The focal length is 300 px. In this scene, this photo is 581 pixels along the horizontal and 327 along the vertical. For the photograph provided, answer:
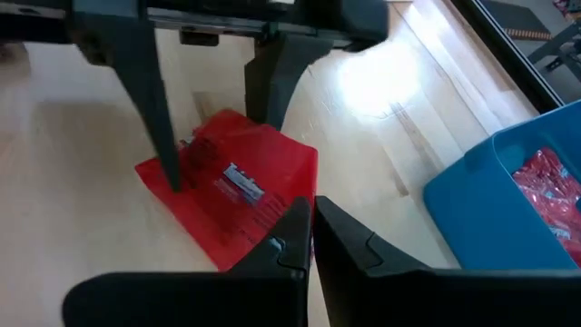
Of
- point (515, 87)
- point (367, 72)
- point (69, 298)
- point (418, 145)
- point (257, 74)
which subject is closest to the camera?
point (69, 298)

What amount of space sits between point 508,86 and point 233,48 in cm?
34.6

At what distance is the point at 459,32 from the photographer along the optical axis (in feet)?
1.27

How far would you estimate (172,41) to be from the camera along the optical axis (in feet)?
0.68

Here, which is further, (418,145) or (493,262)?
(418,145)

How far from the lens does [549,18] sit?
3328mm

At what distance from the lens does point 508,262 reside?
0.18 meters

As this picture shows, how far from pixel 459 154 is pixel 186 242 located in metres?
0.24

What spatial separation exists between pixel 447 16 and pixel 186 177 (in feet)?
1.36

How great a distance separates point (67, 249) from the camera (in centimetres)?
13.1

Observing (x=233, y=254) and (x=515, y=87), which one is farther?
(x=515, y=87)

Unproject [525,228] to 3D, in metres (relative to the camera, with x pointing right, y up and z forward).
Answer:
(0.130, -0.037, 0.162)

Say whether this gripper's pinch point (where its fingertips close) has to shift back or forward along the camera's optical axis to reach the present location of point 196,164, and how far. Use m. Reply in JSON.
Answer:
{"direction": "forward", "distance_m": 0.038}

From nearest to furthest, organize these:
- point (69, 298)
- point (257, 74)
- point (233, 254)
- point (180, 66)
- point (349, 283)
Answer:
1. point (69, 298)
2. point (349, 283)
3. point (233, 254)
4. point (257, 74)
5. point (180, 66)

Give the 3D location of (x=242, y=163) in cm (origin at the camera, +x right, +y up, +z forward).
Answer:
(-2.2, -0.1, 13.9)

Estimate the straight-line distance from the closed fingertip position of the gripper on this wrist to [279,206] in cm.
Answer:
2.0

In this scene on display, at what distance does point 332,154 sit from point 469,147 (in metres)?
0.15

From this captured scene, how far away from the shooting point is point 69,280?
0.416ft

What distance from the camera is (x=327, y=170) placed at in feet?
0.67

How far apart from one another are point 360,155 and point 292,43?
11.0 centimetres

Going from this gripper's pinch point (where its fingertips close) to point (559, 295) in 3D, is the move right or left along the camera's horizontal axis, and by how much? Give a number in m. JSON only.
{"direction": "right", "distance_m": 0.023}

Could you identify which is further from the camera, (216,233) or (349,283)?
(216,233)

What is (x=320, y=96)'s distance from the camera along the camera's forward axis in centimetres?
23.5

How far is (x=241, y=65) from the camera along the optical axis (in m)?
0.22

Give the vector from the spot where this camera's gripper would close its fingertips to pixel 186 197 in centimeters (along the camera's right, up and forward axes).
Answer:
(-6.0, 0.1, 3.3)

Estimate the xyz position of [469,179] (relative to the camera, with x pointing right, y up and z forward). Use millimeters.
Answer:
(112, -11, 183)

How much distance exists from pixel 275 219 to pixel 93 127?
0.12 m
